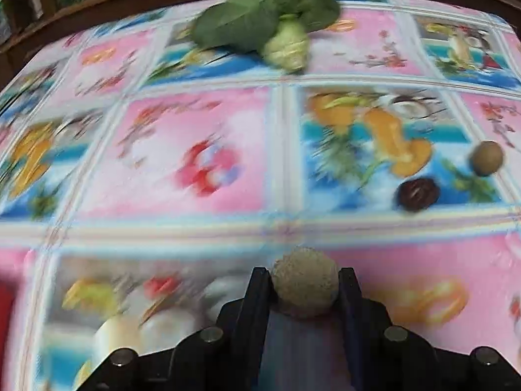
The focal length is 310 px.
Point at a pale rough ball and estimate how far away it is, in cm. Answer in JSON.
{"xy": [305, 290], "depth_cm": 10.7}
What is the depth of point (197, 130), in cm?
19.4
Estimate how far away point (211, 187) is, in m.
0.16
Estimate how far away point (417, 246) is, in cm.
14.1
